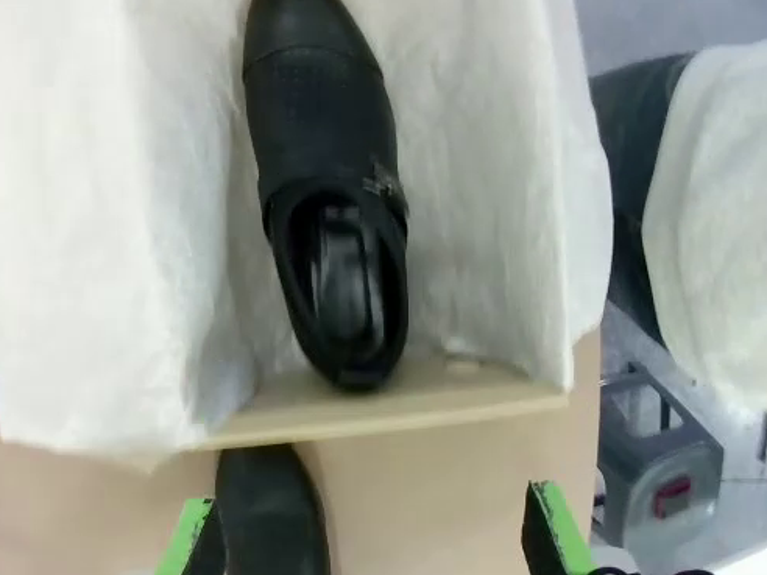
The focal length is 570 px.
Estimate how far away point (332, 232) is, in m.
0.293
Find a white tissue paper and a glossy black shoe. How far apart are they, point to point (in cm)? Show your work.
White tissue paper: at (139, 323), depth ≈ 28.4 cm
Glossy black shoe: at (317, 97), depth ≈ 29.8 cm
Offset in the image plane ≈ 15.5 cm
Depth offset = 29.8 - 28.4 = 1.4 cm
Distance = √(offset in the image plane² + depth offset²) = √(15.5² + 1.4²) = 15.6 cm
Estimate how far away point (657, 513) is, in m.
0.963
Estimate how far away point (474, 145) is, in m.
0.343
